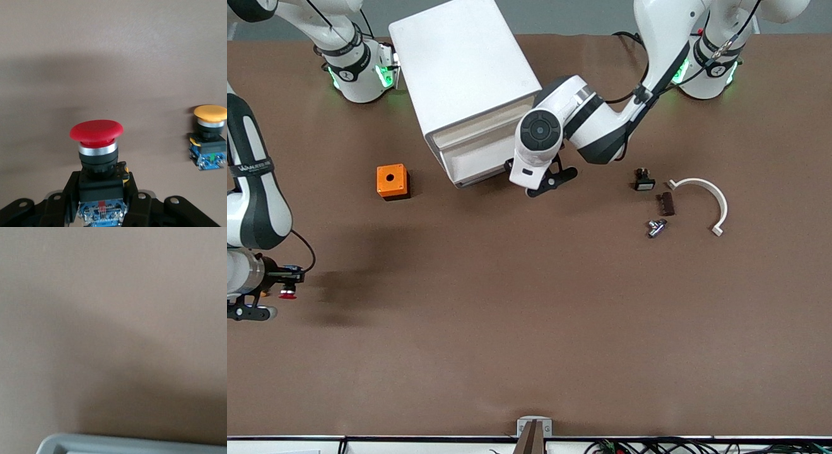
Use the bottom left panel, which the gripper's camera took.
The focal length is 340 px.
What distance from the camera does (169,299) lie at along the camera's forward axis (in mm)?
224

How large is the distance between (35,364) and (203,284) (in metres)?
0.137

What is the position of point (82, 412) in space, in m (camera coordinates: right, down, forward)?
(-0.025, 0.059, 0.273)

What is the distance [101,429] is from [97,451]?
22 mm

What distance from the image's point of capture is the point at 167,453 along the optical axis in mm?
251

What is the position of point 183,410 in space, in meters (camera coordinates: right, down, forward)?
(0.054, 0.054, 0.255)

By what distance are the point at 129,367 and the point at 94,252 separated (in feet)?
0.272

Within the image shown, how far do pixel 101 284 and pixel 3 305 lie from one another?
0.074m

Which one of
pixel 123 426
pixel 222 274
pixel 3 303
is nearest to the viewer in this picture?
pixel 222 274

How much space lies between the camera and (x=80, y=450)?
0.261 meters

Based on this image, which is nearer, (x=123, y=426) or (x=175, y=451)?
(x=175, y=451)

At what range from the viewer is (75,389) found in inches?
10.47

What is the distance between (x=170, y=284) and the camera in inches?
8.68

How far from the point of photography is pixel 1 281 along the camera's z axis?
242mm

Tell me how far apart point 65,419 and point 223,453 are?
130mm

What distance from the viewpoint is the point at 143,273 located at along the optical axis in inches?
8.70

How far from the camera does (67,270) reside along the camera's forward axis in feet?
0.754

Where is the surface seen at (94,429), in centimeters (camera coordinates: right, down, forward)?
(-1.6, 7.4, 27.8)

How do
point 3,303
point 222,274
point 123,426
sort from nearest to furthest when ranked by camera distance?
1. point 222,274
2. point 3,303
3. point 123,426

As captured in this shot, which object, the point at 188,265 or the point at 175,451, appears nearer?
the point at 188,265

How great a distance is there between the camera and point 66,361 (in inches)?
10.12

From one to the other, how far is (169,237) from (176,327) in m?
0.057

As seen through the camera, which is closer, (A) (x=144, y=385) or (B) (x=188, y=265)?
(B) (x=188, y=265)
